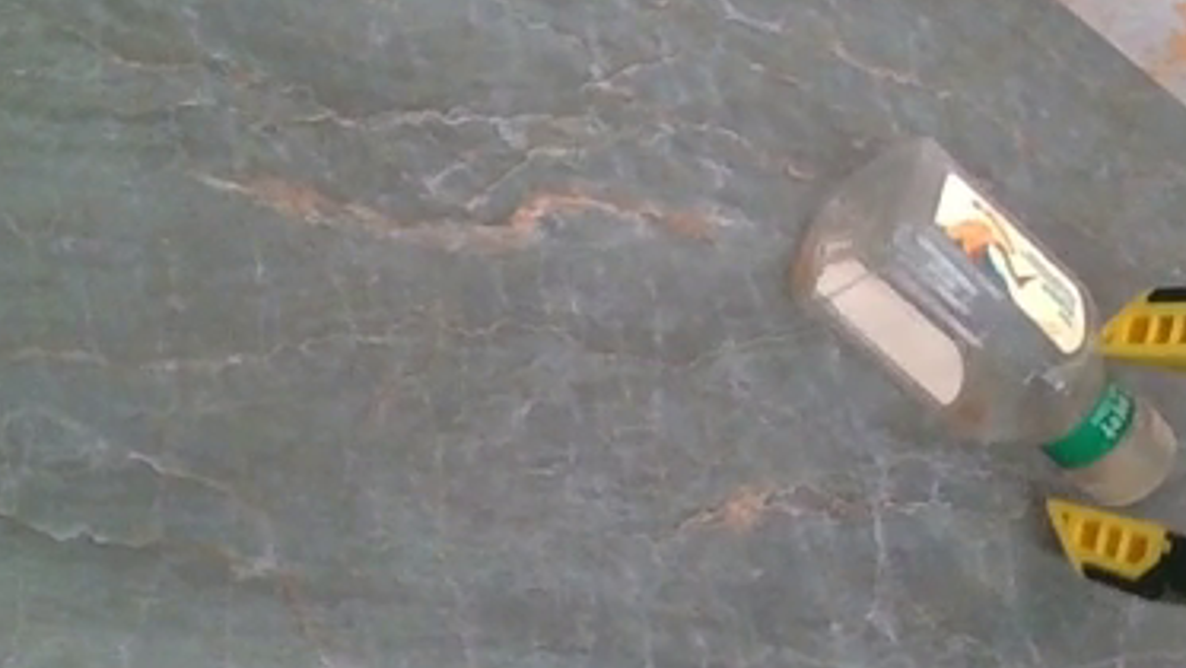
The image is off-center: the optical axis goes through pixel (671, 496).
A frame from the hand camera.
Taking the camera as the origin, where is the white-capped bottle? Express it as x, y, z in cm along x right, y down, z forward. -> [8.1, -7.2, 40.1]
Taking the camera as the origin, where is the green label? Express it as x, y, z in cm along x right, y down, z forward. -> [15.8, -2.2, 46.8]
